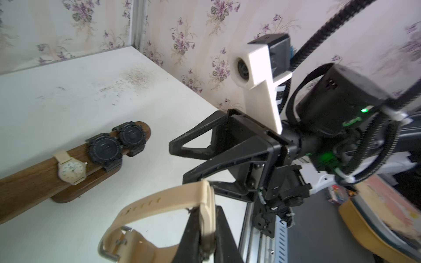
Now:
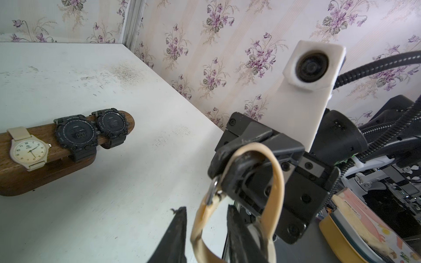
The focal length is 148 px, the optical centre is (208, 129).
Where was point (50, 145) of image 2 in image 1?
[86, 163]
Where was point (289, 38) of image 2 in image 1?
[303, 17]
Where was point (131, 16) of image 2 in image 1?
[136, 15]
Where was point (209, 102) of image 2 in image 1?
[220, 94]
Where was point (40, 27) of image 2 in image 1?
[59, 46]
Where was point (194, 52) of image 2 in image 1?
[201, 44]
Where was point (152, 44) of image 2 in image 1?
[159, 41]
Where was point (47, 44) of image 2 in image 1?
[67, 62]
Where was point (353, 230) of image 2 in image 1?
[374, 215]
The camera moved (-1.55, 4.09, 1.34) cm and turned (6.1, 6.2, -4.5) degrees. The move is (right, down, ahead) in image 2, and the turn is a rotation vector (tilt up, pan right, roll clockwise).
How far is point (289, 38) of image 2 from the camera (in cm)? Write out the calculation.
Match in image 1: (303, 17)
Lens distortion: small, but non-square pixels can throw off triangulation
Depth by eye ≈ 51.3 cm
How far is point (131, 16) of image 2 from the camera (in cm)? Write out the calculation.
Match in image 1: (136, 15)
Lens distortion: small, but non-square pixels can throw off triangulation
Depth by eye ≈ 63.4 cm
